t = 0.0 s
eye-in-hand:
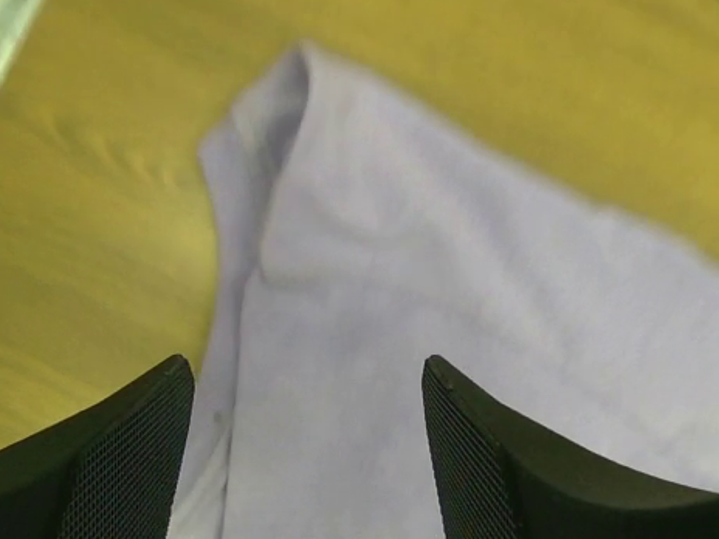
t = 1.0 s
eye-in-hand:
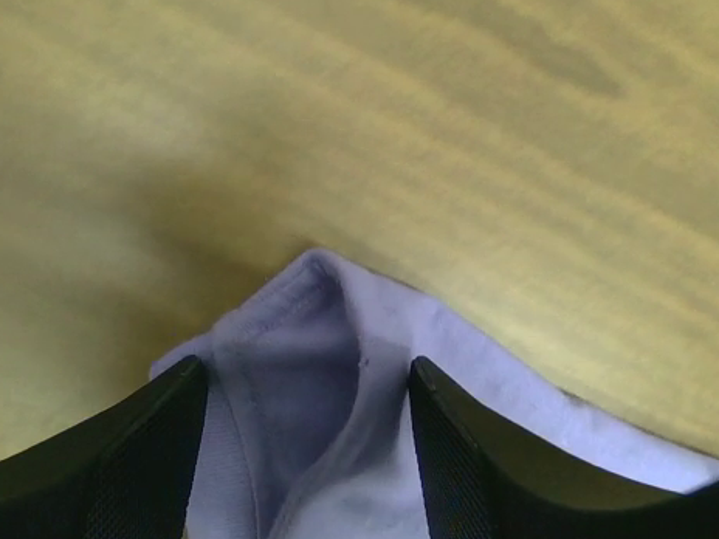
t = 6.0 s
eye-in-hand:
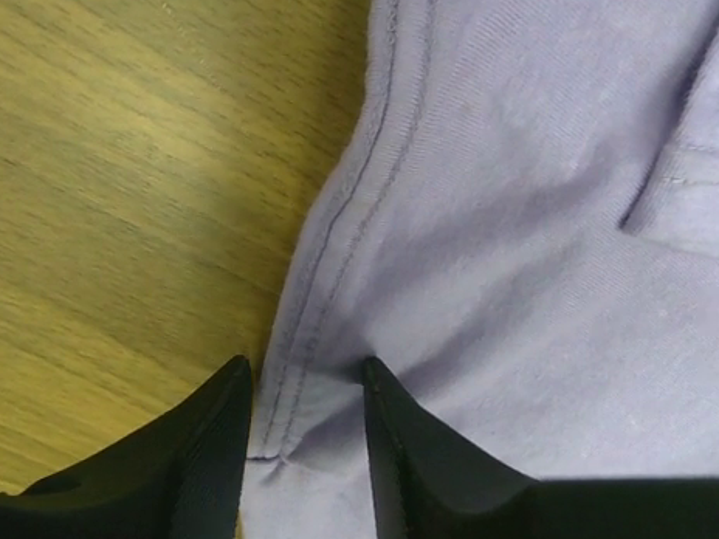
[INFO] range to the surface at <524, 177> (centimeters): 12.7
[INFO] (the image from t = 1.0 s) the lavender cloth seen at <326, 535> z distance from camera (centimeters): 15.8
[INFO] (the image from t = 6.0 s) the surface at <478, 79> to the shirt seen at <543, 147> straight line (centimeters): 1.9
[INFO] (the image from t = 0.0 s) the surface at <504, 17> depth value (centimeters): 25.8
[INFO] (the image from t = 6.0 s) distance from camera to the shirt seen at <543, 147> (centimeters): 12.4
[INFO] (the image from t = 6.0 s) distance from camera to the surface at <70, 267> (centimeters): 13.7
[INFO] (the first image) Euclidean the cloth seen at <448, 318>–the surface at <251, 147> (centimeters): 10.5
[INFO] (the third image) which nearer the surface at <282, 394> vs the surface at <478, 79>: surface at <478, 79>
